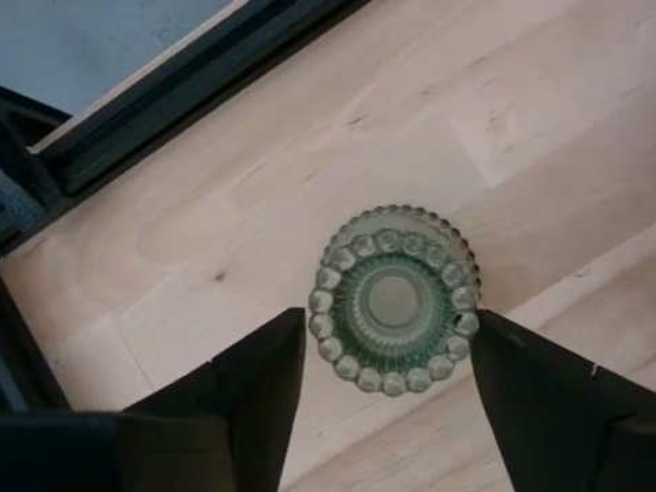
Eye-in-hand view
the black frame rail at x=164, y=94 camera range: 19.2 cm
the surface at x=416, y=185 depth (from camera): 18.8 cm
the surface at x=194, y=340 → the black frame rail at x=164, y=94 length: 10.9 cm
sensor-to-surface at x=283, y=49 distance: 19.2 cm
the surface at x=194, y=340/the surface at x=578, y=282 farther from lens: The surface at x=194, y=340
